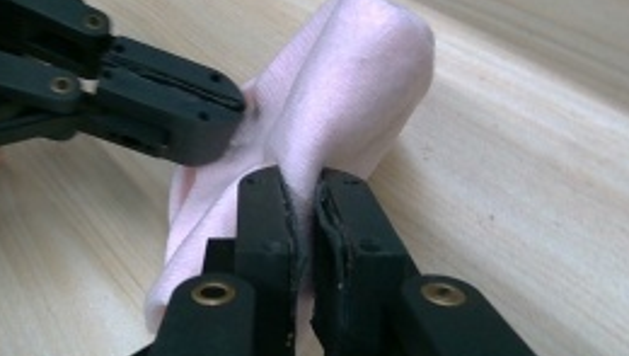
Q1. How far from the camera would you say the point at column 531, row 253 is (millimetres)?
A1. ~144mm

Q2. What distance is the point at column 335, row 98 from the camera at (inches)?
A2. ~3.8in

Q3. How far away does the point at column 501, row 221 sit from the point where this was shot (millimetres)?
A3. ~149mm

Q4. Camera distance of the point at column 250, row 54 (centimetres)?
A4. ~19.8cm

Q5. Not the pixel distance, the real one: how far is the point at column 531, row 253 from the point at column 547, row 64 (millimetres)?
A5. ~62mm

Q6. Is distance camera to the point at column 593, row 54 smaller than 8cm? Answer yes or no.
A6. no

